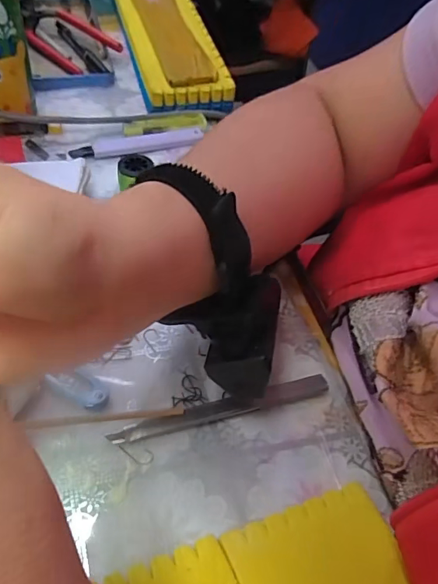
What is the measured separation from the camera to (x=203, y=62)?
1.611 feet

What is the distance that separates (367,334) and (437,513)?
94 millimetres

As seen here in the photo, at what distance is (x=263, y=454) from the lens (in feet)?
0.79

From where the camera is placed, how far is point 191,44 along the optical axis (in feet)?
1.69

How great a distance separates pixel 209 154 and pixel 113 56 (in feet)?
1.11

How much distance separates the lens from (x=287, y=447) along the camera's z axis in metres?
0.25

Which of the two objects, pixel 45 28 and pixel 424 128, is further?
pixel 45 28

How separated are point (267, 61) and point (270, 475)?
1.18m

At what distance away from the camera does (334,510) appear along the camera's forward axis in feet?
0.71

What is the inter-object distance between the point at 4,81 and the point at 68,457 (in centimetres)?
33.9

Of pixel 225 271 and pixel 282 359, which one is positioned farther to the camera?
pixel 282 359

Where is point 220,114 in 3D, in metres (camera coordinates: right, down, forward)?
(-0.004, -0.154, 0.489)

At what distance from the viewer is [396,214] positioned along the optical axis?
10.68 inches

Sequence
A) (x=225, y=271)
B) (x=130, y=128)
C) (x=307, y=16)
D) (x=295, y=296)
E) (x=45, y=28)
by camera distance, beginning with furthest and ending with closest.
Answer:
(x=307, y=16)
(x=45, y=28)
(x=130, y=128)
(x=295, y=296)
(x=225, y=271)

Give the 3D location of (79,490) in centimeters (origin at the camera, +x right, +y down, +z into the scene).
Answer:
(-7.3, 10.5, 21.1)

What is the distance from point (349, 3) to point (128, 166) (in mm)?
1062

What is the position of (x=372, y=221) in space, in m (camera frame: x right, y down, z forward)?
(0.085, -0.033, 0.293)

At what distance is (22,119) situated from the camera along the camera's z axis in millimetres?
422

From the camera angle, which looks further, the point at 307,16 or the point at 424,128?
the point at 307,16

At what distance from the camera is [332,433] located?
0.858 ft

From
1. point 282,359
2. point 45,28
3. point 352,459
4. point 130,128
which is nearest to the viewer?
point 352,459

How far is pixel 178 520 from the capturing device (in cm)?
20.8

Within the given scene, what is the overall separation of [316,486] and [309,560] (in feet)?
0.14
